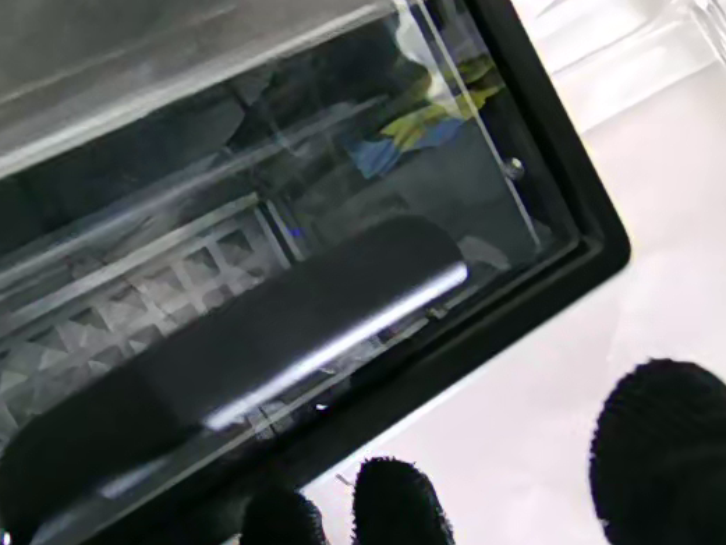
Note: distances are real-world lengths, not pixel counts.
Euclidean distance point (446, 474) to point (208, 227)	43 centimeters
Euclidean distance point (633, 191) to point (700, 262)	9 centimeters
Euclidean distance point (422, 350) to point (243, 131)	8 centimeters
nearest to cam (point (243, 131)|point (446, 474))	point (243, 131)
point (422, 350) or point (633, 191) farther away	point (633, 191)
